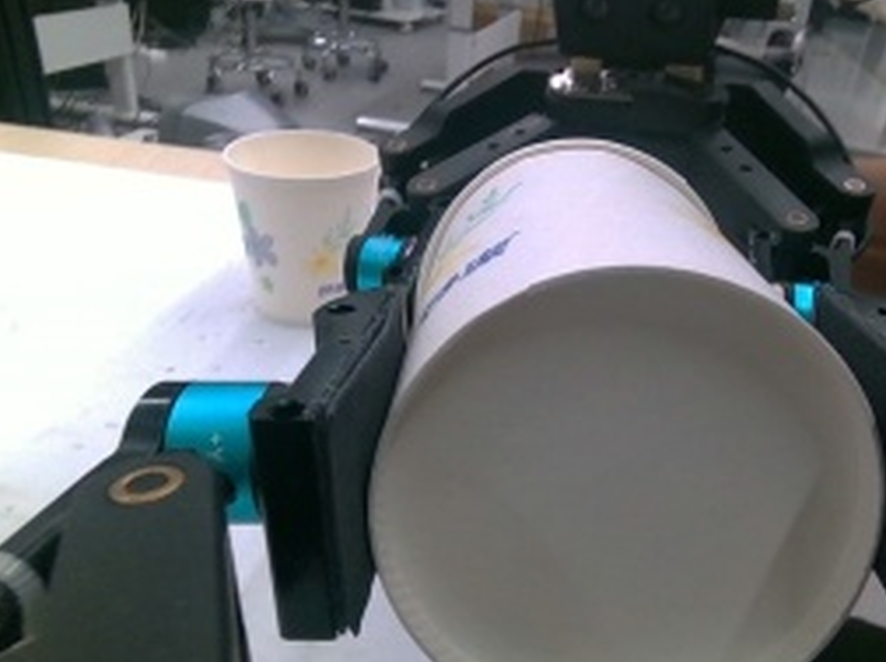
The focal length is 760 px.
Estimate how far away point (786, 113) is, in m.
0.20
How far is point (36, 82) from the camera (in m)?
1.23
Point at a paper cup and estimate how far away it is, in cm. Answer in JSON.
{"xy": [625, 488], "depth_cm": 7.8}
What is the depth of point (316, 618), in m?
0.08
